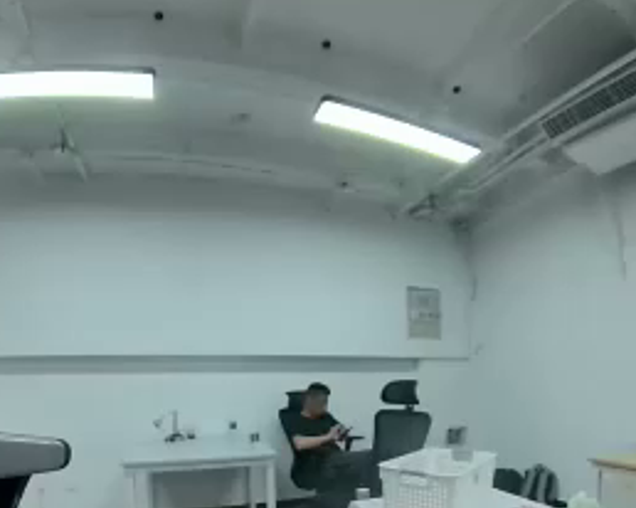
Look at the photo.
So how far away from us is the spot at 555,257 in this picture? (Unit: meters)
3.243 meters.

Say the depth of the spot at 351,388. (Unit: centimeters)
344.5 centimeters.

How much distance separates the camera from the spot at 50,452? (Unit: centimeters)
21.2 centimeters.

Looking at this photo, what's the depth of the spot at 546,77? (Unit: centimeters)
272.4 centimeters.

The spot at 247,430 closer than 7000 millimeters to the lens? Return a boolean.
True

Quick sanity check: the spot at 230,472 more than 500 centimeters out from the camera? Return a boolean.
False

